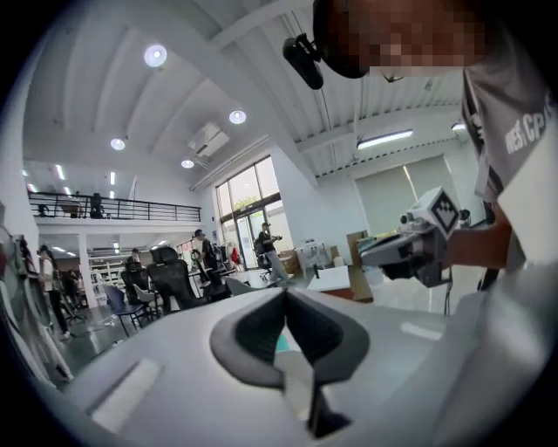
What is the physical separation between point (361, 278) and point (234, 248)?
14.961ft

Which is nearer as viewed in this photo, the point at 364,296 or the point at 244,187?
the point at 364,296

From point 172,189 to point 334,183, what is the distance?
7013 mm

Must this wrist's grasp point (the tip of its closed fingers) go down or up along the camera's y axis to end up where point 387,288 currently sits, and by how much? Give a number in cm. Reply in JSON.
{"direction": "down", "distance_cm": 112.7}

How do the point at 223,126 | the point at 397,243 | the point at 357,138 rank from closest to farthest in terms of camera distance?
1. the point at 397,243
2. the point at 357,138
3. the point at 223,126

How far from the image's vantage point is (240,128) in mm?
4168

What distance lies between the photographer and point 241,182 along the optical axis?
5.62 m

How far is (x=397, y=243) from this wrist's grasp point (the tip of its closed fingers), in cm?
18.5

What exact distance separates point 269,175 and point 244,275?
3.96 m

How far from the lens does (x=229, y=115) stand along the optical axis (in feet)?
10.73

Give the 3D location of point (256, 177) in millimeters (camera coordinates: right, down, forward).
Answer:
(-1111, -1921, 5236)

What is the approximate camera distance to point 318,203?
160.51 inches

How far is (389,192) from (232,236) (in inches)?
244.42

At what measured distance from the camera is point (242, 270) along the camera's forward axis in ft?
17.09

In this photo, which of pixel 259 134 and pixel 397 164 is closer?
pixel 397 164

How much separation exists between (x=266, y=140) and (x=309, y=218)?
3331mm

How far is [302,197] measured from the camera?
14.040 ft

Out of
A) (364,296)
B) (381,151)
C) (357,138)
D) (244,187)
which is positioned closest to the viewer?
(364,296)

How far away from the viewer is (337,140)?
1929mm

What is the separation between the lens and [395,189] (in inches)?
126.52

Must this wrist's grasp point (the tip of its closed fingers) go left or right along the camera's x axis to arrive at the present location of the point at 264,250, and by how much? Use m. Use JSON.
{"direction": "left", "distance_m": 0.489}

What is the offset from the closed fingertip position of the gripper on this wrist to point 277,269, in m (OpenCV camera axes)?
(-0.156, 1.100, 3.114)

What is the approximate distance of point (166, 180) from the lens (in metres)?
4.84

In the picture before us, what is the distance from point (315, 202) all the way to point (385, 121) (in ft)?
9.42

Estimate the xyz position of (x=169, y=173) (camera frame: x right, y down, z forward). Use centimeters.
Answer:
(-538.9, -239.4, 484.8)

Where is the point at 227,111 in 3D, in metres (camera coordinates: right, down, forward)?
(-1.815, -3.682, 3.333)

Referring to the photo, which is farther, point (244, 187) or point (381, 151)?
point (244, 187)
